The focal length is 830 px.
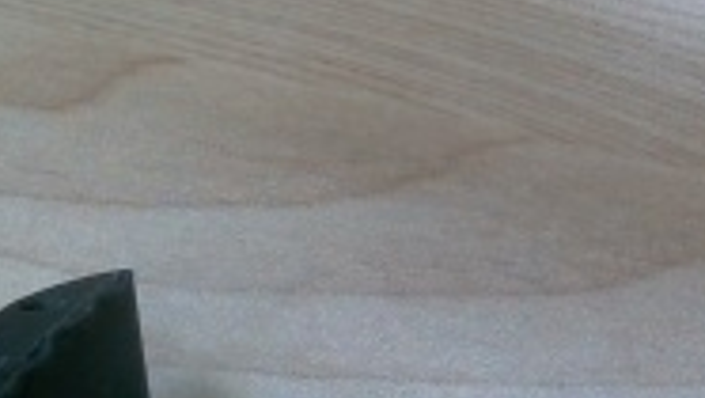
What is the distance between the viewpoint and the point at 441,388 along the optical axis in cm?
9.8

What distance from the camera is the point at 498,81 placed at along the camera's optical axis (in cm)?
12.1

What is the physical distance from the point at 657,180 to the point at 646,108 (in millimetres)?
12

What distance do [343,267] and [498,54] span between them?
41mm

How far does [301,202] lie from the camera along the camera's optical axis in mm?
115

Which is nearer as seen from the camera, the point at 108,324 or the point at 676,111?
the point at 108,324

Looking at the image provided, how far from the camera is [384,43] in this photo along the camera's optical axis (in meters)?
0.127

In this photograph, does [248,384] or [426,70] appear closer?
[248,384]

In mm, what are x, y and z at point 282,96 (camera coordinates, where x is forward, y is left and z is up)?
(124, 10, 15)

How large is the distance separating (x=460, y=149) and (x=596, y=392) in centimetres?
3.9

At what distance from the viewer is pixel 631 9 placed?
0.410 feet

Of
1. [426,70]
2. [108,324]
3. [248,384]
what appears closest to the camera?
[108,324]

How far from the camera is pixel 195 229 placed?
0.114 meters

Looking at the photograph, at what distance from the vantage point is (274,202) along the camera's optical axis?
0.378ft

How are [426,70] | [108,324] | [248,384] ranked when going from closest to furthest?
[108,324] → [248,384] → [426,70]

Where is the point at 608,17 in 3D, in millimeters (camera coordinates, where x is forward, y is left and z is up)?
(125, -40, 28)

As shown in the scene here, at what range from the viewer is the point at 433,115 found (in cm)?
11.9

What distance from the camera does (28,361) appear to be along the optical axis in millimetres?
70

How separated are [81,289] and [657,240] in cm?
6.9

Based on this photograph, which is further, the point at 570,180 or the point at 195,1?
the point at 195,1

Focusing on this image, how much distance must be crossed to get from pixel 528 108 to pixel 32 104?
7.2 cm

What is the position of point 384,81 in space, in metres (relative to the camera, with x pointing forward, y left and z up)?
(0.123, -0.005, 0.017)

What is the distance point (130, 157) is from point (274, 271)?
0.028 m
